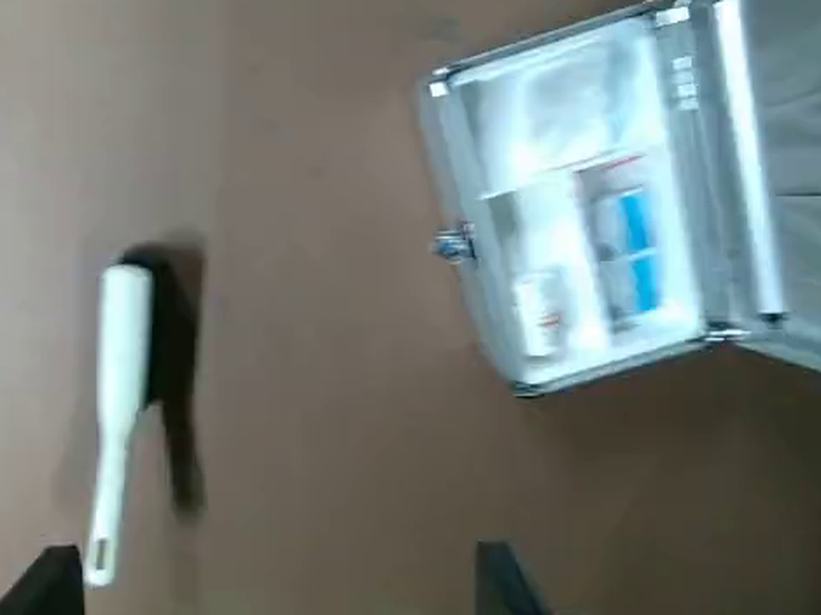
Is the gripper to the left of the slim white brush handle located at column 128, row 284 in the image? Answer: no
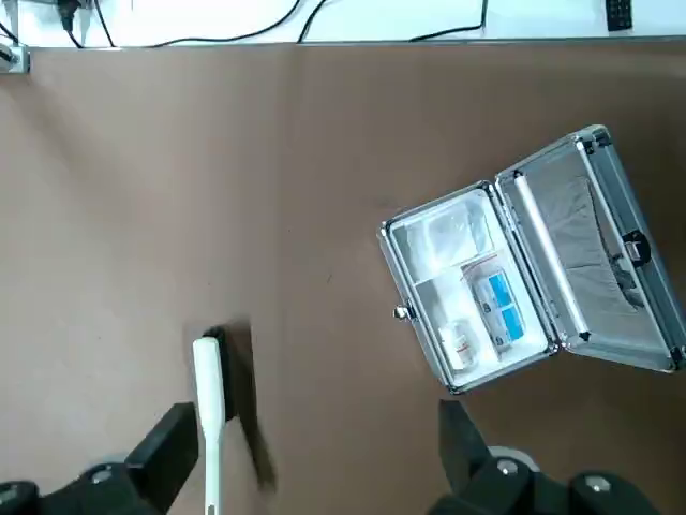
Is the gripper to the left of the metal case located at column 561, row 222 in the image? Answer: yes
